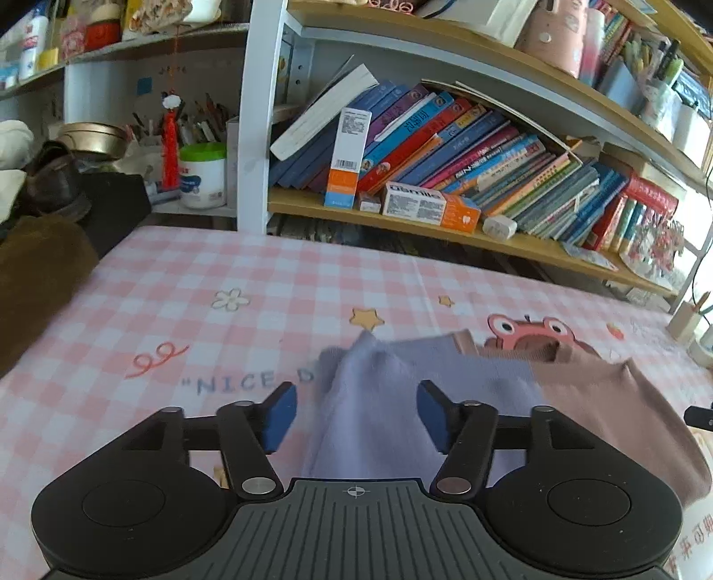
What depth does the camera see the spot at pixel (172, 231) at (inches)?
Roughly 16.5 inches.
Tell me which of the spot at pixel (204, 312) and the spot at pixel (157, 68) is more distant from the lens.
The spot at pixel (157, 68).
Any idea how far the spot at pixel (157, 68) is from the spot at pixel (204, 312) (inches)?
Roughly 25.9 inches.
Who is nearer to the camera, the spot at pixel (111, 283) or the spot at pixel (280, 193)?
The spot at pixel (111, 283).
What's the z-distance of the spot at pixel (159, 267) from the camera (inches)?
Roughly 13.7 inches.
